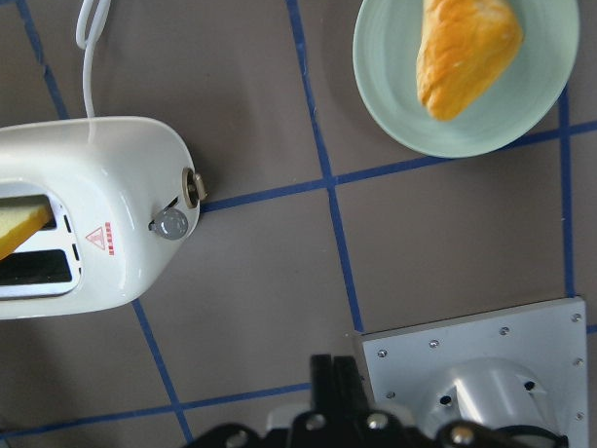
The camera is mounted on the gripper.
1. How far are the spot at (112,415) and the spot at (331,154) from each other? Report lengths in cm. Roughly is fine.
Roughly 43 cm
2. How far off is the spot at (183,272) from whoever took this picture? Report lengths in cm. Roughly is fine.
Roughly 50 cm
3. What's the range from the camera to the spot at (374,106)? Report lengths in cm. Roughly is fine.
Roughly 42 cm
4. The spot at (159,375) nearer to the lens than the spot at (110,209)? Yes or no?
No
